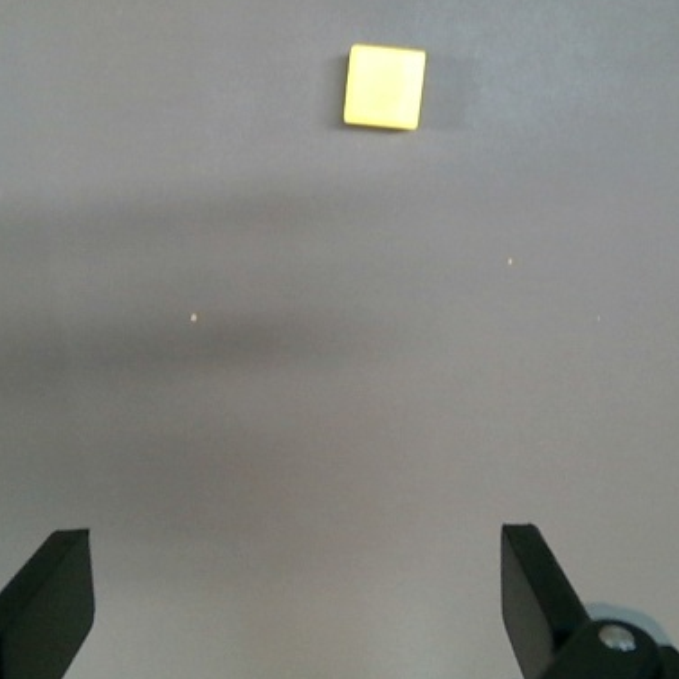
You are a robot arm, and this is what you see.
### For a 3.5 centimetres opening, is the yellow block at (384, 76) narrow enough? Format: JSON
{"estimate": false}

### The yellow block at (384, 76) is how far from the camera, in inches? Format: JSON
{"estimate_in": 17.9}

